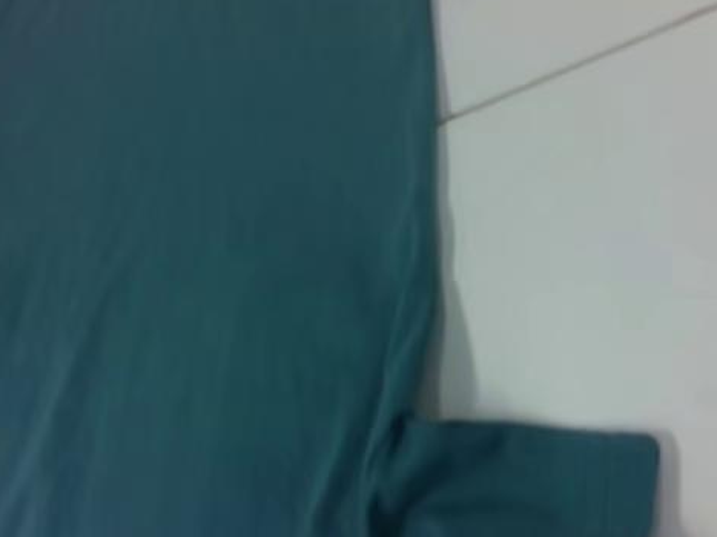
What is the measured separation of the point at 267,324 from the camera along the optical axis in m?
0.352

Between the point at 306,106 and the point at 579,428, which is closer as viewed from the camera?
the point at 579,428

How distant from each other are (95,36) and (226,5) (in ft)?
0.318

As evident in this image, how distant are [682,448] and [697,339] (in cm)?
3.2

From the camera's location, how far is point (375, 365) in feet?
1.027

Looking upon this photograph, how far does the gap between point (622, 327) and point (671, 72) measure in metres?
0.095

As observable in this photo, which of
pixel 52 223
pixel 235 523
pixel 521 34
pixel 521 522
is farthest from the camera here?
pixel 52 223

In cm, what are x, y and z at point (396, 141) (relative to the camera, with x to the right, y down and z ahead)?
(1.5, -4.9, 36.5)

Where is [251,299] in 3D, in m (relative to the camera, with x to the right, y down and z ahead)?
(-0.042, 0.012, 0.364)

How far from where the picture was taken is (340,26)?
42.1 centimetres

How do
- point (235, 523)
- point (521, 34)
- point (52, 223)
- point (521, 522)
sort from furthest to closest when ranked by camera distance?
point (52, 223) > point (521, 34) > point (235, 523) > point (521, 522)

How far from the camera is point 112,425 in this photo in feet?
1.209

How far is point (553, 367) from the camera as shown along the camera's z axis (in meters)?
0.280

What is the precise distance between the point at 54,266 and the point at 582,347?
269 mm

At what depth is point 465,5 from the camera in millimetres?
385

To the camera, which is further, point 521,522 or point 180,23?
point 180,23

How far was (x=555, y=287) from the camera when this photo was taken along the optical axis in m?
0.295

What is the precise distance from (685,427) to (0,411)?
29.3 cm

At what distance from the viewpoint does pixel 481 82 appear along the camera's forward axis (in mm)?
358

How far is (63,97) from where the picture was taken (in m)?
0.516

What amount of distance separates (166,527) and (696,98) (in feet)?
0.758

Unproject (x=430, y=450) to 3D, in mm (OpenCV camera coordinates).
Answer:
(22, 55, 276)
